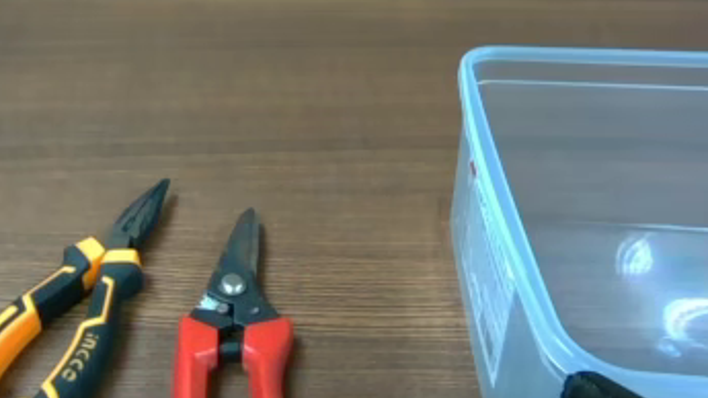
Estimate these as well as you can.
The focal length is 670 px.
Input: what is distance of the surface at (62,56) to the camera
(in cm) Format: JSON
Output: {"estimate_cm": 49.0}
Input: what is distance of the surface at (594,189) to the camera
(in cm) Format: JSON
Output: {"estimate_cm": 36.1}
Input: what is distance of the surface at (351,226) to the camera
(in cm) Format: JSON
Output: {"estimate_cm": 36.7}
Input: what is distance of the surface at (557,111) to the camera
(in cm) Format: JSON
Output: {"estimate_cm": 33.0}
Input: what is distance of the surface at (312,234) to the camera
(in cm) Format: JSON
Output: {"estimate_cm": 35.9}
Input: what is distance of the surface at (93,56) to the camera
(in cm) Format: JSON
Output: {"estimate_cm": 49.2}
